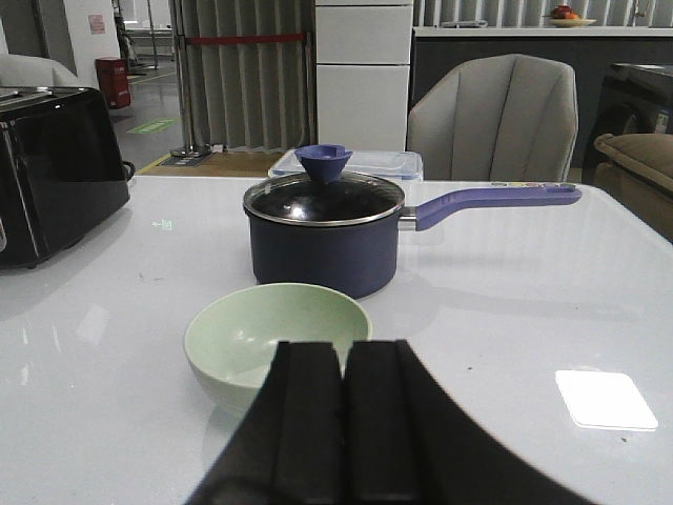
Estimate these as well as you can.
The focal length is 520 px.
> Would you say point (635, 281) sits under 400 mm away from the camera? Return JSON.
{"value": false}
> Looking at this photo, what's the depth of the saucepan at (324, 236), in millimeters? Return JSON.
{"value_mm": 488}
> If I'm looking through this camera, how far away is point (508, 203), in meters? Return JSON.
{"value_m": 0.535}
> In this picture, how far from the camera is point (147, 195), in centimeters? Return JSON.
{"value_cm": 84.4}
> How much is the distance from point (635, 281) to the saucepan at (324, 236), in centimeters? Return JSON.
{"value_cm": 35.1}
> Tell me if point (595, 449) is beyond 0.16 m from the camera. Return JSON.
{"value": true}
